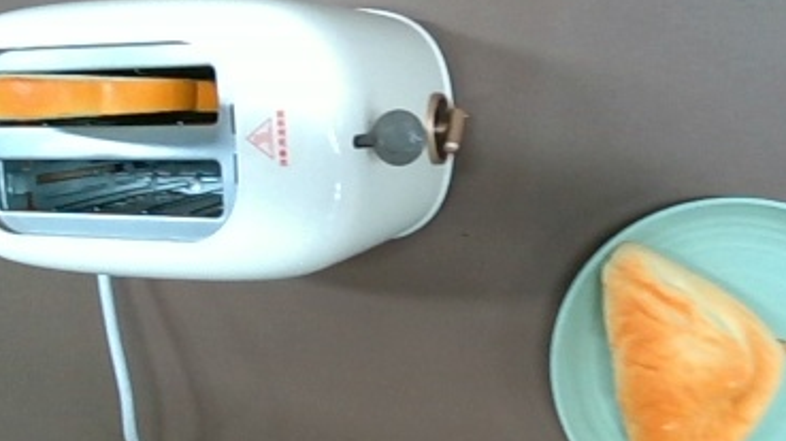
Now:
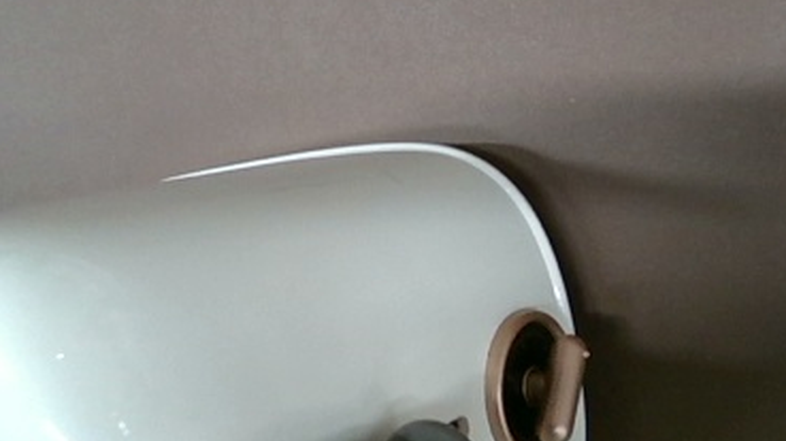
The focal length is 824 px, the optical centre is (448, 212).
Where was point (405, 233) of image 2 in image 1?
[396, 43]
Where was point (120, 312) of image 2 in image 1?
[324, 35]
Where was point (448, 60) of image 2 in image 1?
out of view
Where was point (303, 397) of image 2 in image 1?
[380, 88]
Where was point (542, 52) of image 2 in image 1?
out of view
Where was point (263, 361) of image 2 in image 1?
[368, 69]
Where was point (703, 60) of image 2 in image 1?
out of view
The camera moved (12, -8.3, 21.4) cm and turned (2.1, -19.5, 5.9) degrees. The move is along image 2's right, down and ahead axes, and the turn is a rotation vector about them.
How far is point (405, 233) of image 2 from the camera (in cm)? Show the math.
Same point in image 1: (396, 43)
Lens distortion: small
With the camera's turn undone = (396, 43) rotated by (-2.1, 19.5, -5.9) degrees = (665, 61)
Disparity in x = 665 - 405 = 260 px
Pixels from centre = 665 - 448 = 217 px
Depth = (focal length * move right - pixels from centre * move ahead) / disparity = (824 * 12 - 217 * 21.4) / 260 = (9888 - 4643.8) / 260 = 5244.2 / 260 = 20.2 cm
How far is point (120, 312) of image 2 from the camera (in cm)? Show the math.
Same point in image 1: (324, 35)
Lens distortion: small
With the camera's turn undone = (324, 35) rotated by (-2.1, 19.5, -5.9) degrees = (591, 65)
Disparity in x = 591 - 120 = 471 px
Pixels from centre = 591 - 448 = 143 px
Depth = (focal length * move right - pixels from centre * move ahead) / disparity = (824 * 12 - 143 * 21.4) / 471 = (9888 - 3060.2) / 471 = 6827.8 / 471 = 14.5 cm
